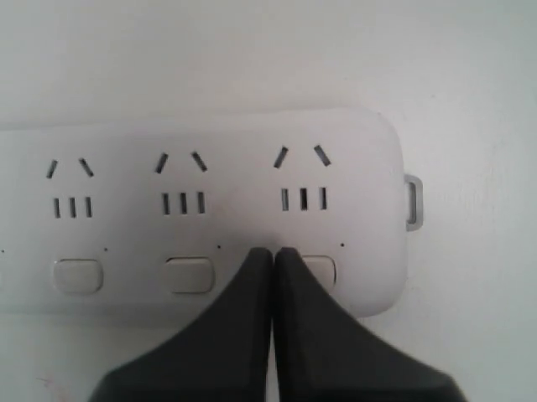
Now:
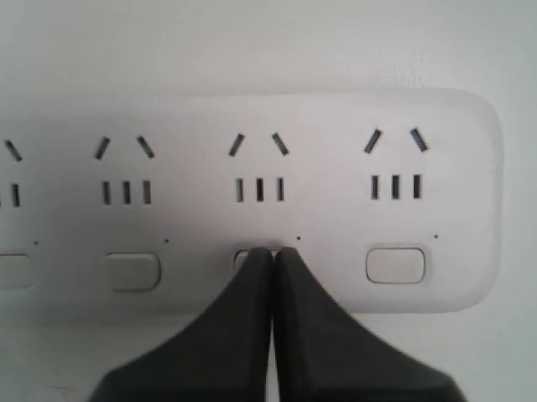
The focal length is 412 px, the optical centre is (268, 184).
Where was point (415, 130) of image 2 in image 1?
[318, 146]
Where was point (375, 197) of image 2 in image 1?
[286, 208]
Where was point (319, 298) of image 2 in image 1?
on the gripper
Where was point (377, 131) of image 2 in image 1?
[284, 148]
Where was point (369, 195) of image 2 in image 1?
[281, 207]
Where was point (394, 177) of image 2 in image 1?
[302, 190]
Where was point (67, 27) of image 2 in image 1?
[23, 70]
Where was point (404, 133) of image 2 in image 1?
[309, 150]
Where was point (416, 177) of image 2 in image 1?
[323, 189]
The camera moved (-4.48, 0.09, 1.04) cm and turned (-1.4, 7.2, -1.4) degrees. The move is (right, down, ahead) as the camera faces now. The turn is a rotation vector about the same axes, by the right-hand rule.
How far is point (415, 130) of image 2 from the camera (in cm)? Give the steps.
Match in image 1: (318, 146)
Lens distortion: small
With the camera's turn undone = (318, 146) rotated by (1.4, -7.2, 1.4) degrees = (267, 137)
Parallax in x = 267 - 415 = -148 px
Pixels from centre = 267 - 268 = -1 px
Depth = (focal length · move right - pixels from centre · move ahead) / parallax = (412 · (-4.48) - (-1) · 1.04) / (-148) = (-1845.76 - (-1.04)) / (-148) = -1844.72 / (-148) = 12.5 cm
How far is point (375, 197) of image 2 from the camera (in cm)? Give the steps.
Match in image 1: (286, 208)
Lens distortion: small
With the camera's turn undone = (286, 208) rotated by (1.4, -7.2, 1.4) degrees = (234, 198)
Parallax in x = 234 - 375 = -141 px
Pixels from centre = 234 - 268 = -34 px
Depth = (focal length · move right - pixels from centre · move ahead) / parallax = (412 · (-4.48) - (-34) · 1.04) / (-141) = (-1845.76 - (-35.36)) / (-141) = -1810.4 / (-141) = 12.8 cm
